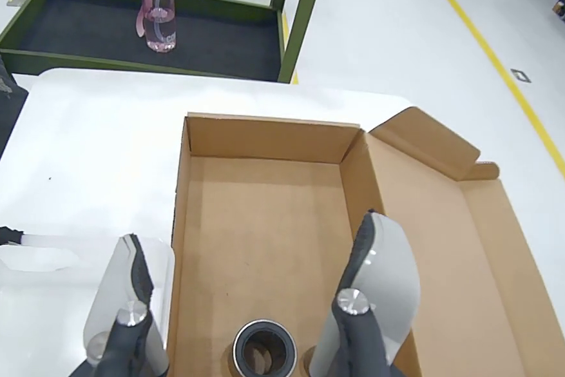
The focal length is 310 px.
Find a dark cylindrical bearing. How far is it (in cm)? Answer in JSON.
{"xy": [263, 351], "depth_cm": 27.5}
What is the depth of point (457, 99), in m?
1.560
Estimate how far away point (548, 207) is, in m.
1.312
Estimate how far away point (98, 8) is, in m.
0.814
